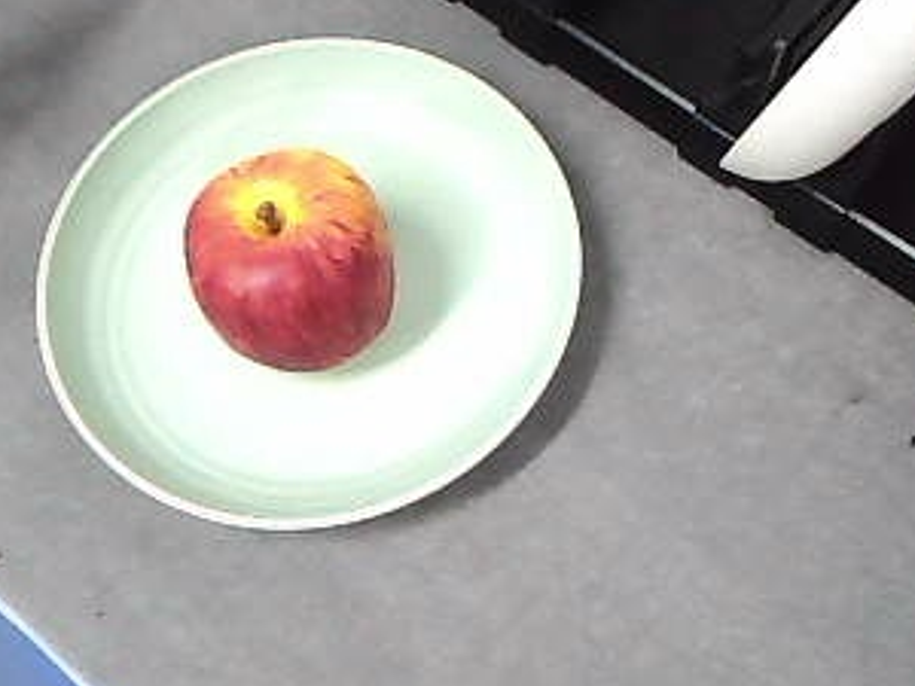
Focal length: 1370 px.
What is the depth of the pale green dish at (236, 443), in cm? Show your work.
Physical size ~ 19.7 cm
Opposite edges: (41, 285), (577, 285)
Apparent size = 577 - 41 = 536 px
Depth = focal length * physical size / apparent size = 1370 * 19.7 / 536 = 50.4 cm
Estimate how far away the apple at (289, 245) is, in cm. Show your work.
Physical size ~ 7.4 cm
Opposite edges: (289, 150), (289, 370)
Apparent size = 370 - 150 = 220 px
Depth = focal length * physical size / apparent size = 1370 * 7.4 / 220 = 46.1 cm
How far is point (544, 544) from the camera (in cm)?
48.1
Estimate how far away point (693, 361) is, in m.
0.497
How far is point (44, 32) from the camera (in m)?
0.578
